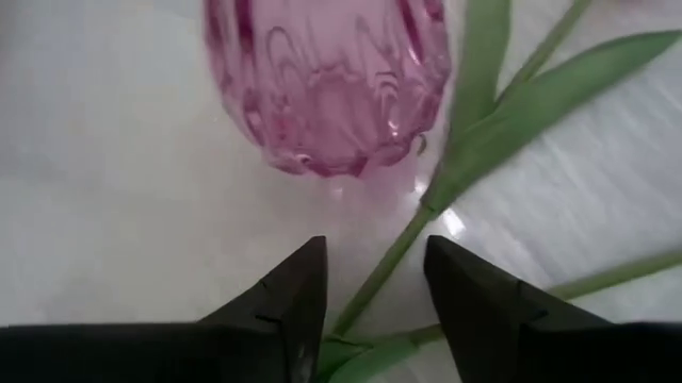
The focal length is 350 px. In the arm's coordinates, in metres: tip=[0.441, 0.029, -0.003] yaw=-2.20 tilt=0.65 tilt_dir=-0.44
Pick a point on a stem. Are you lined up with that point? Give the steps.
Stem: at (370, 287)
Where the gripper would land, going straight down: (378, 251)
Error right in the image ~ -0.003 m
Error up in the image ~ -0.011 m
Image right, in the arm's axes = (cos(yaw), sin(yaw)) = (cos(-2.20), sin(-2.20)) = (-0.589, -0.808)
Image up, in the arm's axes = (-sin(yaw), cos(yaw)) = (0.808, -0.589)
Move = error right * image right + error up * image up = -0.003 * (-0.589, -0.808) + (-0.011) * (0.808, -0.589) = (-0.007, 0.009) m
Goal = tip + move = (0.441, 0.029) + (-0.007, 0.009) = (0.434, 0.038) m
Distance to move = sqrt((-0.007)**2 + 0.009**2) = 0.011 m
Lined up (within 0.02 m)? 0.011 < 0.02, so yes
